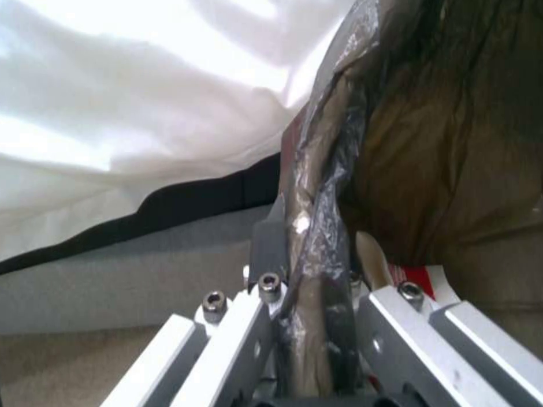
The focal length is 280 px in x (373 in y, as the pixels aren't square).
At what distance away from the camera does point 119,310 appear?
47.6 centimetres

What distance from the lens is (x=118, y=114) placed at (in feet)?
0.748

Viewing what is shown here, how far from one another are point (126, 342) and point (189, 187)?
28.8 cm

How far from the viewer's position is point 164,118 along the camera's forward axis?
0.793 feet

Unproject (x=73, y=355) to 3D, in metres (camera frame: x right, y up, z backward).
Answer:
(-0.348, -0.200, -0.486)

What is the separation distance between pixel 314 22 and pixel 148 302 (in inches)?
16.43

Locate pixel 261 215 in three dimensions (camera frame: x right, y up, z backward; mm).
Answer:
(-14, -13, -427)

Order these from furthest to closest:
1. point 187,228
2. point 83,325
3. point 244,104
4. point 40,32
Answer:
1. point 83,325
2. point 187,228
3. point 244,104
4. point 40,32

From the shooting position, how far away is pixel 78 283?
430 millimetres

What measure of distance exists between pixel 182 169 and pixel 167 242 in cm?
15.0

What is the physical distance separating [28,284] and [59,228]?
20.2 centimetres

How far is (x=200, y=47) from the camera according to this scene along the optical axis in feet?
0.710

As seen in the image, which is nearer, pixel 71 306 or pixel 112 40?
pixel 112 40

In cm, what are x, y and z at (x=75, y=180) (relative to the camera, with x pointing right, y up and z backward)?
(-18.1, 1.6, -25.7)

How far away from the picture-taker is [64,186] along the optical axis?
0.258m

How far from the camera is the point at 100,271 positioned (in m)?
0.418

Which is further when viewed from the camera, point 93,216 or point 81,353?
point 81,353

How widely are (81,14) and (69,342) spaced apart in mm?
483

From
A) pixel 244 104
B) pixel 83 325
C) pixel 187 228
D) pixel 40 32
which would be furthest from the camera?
pixel 83 325

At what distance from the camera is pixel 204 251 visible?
0.423 m

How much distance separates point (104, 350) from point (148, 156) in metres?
0.375

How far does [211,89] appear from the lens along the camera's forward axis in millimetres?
237
